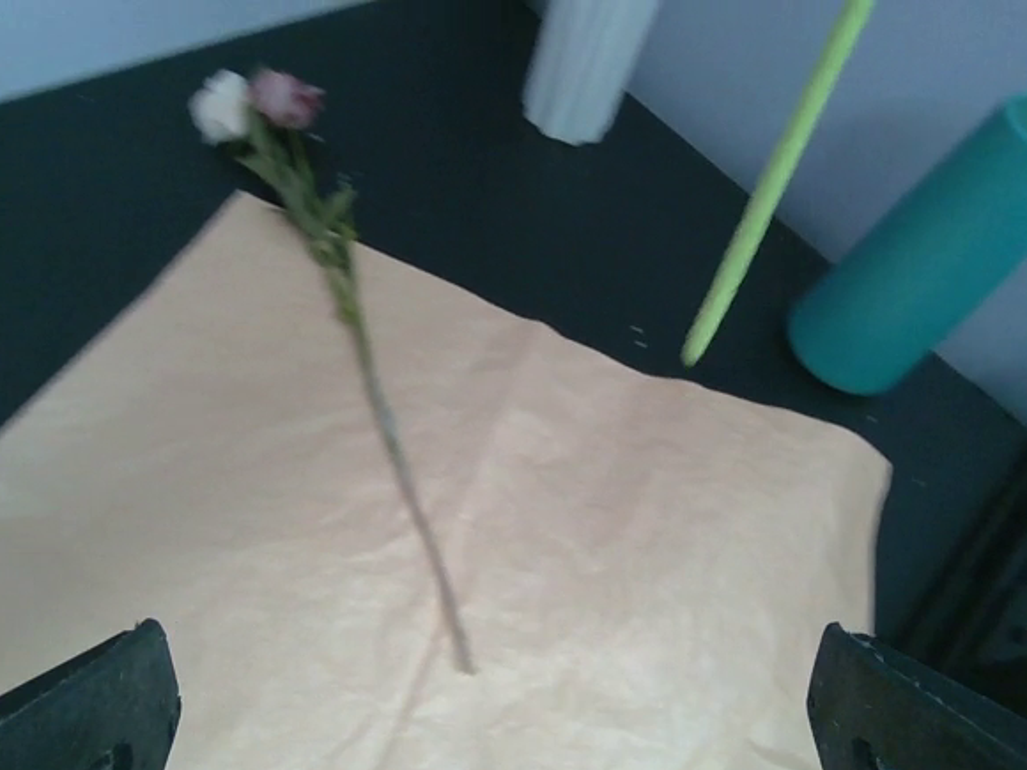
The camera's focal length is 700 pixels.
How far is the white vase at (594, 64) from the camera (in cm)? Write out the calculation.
Physical size: about 8.1 cm
Edge pixels: (538, 42), (627, 77)
Size in pixels = sqrt((627 - 538)^2 + (77 - 42)^2) = 96 px
Depth = focal length * physical size / size in pixels = 700 * 8.1 / 96 = 59.1 cm
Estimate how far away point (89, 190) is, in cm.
49.4
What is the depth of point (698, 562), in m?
0.437
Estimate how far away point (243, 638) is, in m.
0.367
